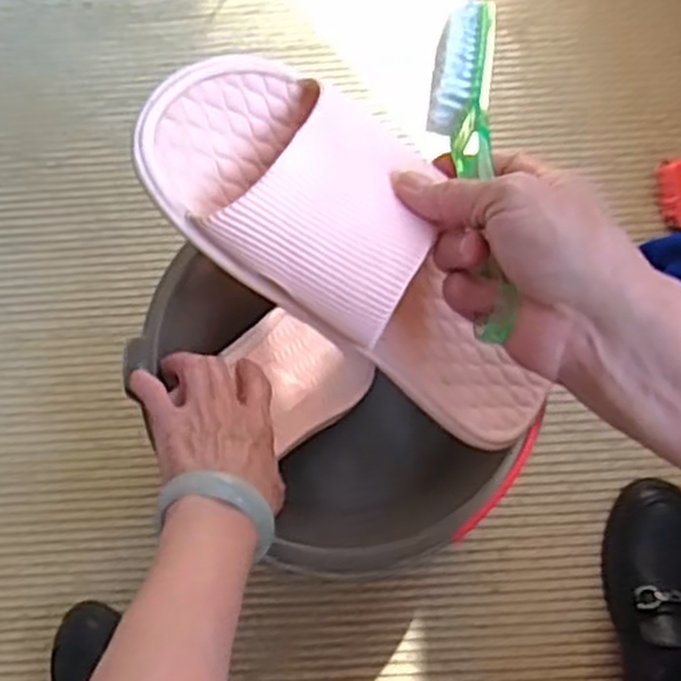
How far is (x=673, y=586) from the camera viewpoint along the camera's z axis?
0.665 m

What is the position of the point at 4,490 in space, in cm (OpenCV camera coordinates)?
(-29.7, 13.2, 73.4)

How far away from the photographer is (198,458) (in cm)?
49.7

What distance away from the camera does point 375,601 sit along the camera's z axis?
2.343ft

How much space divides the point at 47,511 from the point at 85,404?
9.7cm

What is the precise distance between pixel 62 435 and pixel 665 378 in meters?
0.587

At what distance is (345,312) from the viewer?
0.364 m

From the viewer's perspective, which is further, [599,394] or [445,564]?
[445,564]

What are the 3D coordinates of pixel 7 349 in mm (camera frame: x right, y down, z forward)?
(-308, 8, 762)

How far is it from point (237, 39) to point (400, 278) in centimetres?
56.4

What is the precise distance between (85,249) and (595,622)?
56.6 cm

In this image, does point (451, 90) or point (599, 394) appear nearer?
point (599, 394)

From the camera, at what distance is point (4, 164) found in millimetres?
795

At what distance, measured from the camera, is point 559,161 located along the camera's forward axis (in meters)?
0.804

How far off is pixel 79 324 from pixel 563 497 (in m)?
0.466

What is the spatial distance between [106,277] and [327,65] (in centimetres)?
30.4

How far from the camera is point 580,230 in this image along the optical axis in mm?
300

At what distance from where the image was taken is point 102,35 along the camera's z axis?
2.713 ft

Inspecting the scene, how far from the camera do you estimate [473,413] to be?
449 millimetres

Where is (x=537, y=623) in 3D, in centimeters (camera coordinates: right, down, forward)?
(16.6, 23.8, 71.2)

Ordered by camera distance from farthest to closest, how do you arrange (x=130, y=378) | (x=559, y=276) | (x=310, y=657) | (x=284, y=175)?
(x=310, y=657) > (x=130, y=378) > (x=284, y=175) > (x=559, y=276)

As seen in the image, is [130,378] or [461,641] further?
[461,641]

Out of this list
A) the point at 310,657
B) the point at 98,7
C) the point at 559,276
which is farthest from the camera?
the point at 98,7
